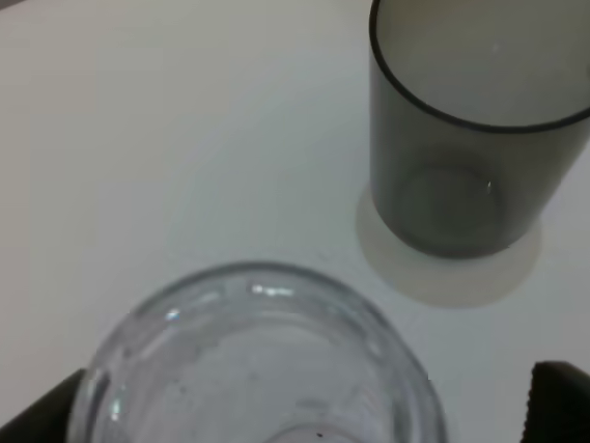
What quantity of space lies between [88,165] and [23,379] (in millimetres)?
75

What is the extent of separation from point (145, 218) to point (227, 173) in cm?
3.2

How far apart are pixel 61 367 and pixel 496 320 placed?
5.23 inches

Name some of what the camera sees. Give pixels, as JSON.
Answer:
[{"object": "small clear rounded bottle", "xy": [259, 381]}]

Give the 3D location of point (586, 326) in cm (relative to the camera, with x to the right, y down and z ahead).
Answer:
(8.9, 3.2, 19.4)

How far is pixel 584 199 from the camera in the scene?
214mm

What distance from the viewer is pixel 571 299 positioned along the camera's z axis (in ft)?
0.651

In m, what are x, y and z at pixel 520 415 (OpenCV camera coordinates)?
(0.065, 0.056, 0.183)

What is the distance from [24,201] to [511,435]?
0.562 feet

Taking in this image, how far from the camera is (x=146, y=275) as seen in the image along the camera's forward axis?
203mm

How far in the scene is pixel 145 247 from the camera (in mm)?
208

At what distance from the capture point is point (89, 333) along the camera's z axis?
19.5cm

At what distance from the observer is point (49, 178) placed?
220mm

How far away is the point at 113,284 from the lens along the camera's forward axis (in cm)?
20.2

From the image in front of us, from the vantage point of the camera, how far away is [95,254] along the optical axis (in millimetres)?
207
